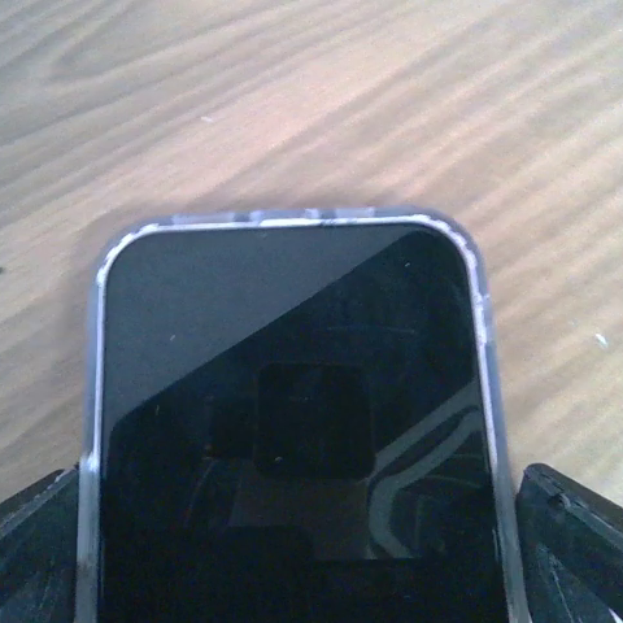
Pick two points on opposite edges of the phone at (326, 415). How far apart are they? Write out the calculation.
Physical size: about 7.5 cm
Edge pixels: (87, 417), (499, 414)
Apparent size = sqrt((499 - 87)^2 + (417 - 414)^2) = 412 px
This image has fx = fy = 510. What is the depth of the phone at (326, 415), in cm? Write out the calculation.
Distance from the camera = focal length * physical size / apparent size = 510 * 7.5 / 412 = 9.3 cm
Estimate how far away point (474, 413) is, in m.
0.093
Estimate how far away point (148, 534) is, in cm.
8.6
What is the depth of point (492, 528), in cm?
8.8
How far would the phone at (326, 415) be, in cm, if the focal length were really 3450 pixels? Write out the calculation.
Distance from the camera = focal length * physical size / apparent size = 3450 * 7.5 / 412 = 62.8 cm
